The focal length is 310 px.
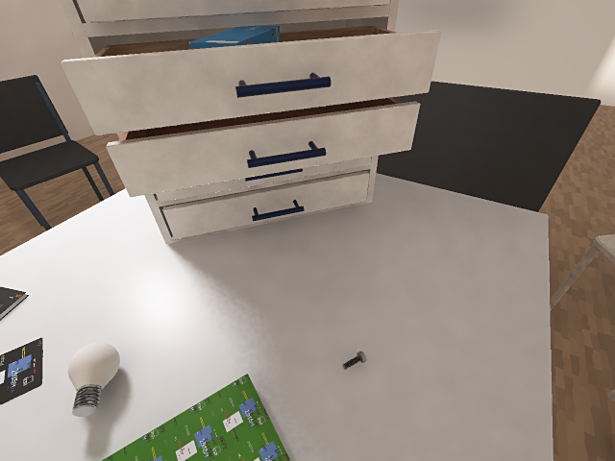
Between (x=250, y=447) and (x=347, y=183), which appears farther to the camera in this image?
(x=347, y=183)

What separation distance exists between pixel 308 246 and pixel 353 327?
0.196m

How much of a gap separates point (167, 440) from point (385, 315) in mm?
329

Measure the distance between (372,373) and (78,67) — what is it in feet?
1.584

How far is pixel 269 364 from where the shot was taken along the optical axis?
428 millimetres

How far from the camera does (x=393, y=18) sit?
48.9 cm

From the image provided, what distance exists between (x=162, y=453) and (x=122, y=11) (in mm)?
523

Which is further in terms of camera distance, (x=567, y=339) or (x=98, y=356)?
(x=567, y=339)

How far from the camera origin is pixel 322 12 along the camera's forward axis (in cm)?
45.7

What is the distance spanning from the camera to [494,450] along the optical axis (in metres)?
0.345

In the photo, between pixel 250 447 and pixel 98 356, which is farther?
pixel 98 356

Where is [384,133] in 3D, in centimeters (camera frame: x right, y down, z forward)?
(11.5, -14.4, 45.7)

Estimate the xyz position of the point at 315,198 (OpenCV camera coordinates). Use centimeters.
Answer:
(1.7, -6.8, 65.1)

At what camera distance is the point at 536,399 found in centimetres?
38.5

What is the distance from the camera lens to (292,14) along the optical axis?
44.7 cm

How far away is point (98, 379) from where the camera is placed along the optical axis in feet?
1.250

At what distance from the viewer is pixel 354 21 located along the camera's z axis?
23.45 inches

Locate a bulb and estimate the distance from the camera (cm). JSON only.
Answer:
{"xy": [91, 375], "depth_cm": 37.8}
